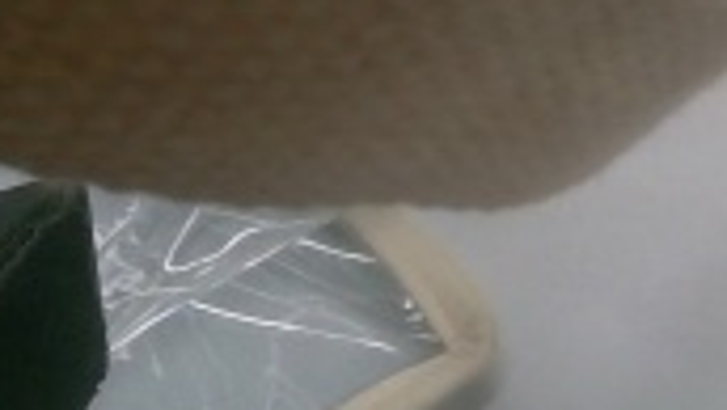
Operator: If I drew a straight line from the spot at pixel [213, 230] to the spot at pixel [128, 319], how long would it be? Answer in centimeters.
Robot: approx. 2.3 cm
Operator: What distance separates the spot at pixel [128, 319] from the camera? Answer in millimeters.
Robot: approx. 167 mm
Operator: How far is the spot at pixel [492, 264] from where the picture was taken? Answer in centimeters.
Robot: approx. 19.5 cm
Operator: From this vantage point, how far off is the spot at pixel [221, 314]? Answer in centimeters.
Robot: approx. 17.0 cm
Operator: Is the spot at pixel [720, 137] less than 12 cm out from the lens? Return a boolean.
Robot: false
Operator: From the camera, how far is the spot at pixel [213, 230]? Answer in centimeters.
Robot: approx. 17.9 cm
